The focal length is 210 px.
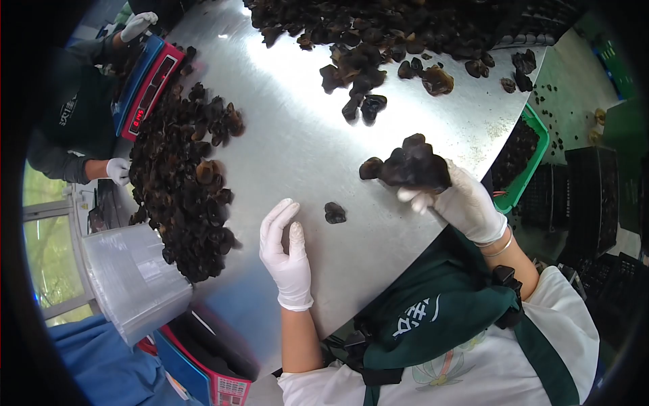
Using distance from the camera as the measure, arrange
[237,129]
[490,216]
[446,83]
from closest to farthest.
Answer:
[490,216]
[446,83]
[237,129]

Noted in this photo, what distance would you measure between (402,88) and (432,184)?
171mm

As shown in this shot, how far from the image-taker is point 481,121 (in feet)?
0.820

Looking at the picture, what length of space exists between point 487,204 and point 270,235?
26.3cm

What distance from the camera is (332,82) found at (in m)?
0.277

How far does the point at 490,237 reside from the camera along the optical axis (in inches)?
7.97

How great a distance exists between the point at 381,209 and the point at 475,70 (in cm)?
28.7

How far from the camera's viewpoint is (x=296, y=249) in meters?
0.257

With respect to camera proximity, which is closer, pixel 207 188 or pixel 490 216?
pixel 490 216

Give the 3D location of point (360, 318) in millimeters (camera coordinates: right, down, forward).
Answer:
(51, 270, 446)

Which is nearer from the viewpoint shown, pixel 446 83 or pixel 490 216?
pixel 490 216

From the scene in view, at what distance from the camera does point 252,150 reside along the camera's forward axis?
0.322 meters

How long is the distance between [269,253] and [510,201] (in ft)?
3.354

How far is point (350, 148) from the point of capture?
29.1 centimetres

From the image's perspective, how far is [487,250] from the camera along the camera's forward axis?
0.224m

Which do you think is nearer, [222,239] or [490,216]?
[490,216]

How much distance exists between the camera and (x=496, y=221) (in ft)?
0.637

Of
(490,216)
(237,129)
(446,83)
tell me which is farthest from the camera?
(237,129)

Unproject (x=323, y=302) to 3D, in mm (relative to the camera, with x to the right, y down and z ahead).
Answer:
(-26, 161, 320)

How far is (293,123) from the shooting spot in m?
0.302

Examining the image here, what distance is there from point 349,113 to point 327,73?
0.253ft

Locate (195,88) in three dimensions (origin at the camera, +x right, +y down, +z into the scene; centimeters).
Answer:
(-31.4, -25.7, 31.7)

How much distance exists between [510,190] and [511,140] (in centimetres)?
25.9
